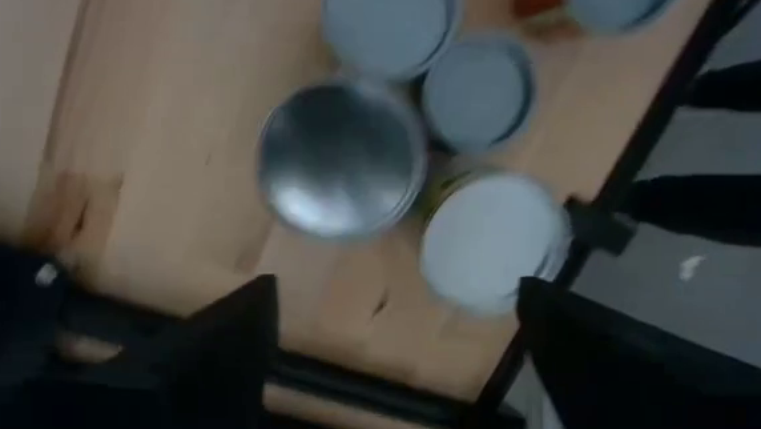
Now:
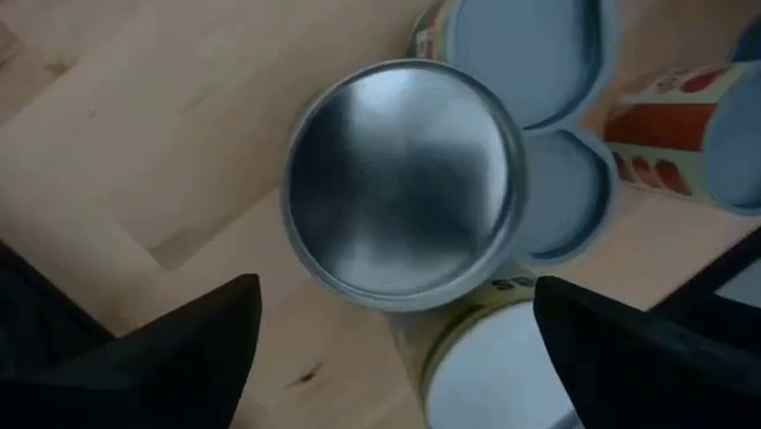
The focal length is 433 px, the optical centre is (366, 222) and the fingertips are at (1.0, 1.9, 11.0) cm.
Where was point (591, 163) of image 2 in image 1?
[503, 50]
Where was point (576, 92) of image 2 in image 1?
[446, 16]
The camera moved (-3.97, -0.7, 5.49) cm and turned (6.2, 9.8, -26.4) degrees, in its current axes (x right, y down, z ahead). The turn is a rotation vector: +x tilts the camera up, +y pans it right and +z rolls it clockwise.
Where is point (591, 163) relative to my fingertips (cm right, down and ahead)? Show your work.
In image 1: (503, 50)
Lens distortion: small
Corrected for the turn = (503, 50) rotated by (-6.2, -9.8, 26.4) degrees = (471, 164)
Shift in x = 471 - 591 = -120 px
Pixels from centre = 471 - 366 = 105 px
Depth = (focal length * move right - pixels from centre * move ahead) / shift = (433 * (-3.97) - 105 * 5.49) / (-120) = (-1719.01 - 576.45) / (-120) = -2295.46 / (-120) = 19.1 cm
Right of the camera = (x - centre x) * depth / focal length = (591 - 366) * 19.1 / 433 = 9.9 cm
Down from the camera = (y - centre y) * depth / focal length = (163 - 222) * 19.1 / 433 = -2.6 cm
Offset = (right, down, depth) - fingertips = (9.9, -2.6, 19.1) - (1.0, 1.9, 11.0) = (8.9, -4.5, 8.1) cm
Between the fingers? no
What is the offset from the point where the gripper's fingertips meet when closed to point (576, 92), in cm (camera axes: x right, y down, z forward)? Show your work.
In image 1: (446, 16)
Lens distortion: small
Corrected for the turn = (446, 16) rotated by (-6.2, -9.8, 26.4) degrees = (439, 111)
Shift in x = 439 - 576 = -137 px
Pixels from centre = 439 - 366 = 73 px
Depth = (focal length * move right - pixels from centre * move ahead) / shift = (433 * (-3.97) - 73 * 5.49) / (-137) = (-1719.01 - 400.77) / (-137) = -2119.78 / (-137) = 15.5 cm
Right of the camera = (x - centre x) * depth / focal length = (576 - 366) * 15.5 / 433 = 7.5 cm
Down from the camera = (y - centre y) * depth / focal length = (92 - 222) * 15.5 / 433 = -4.7 cm
Offset = (right, down, depth) - fingertips = (7.5, -4.7, 15.5) - (1.0, 1.9, 11.0) = (6.5, -6.6, 4.5) cm
Between the fingers? no
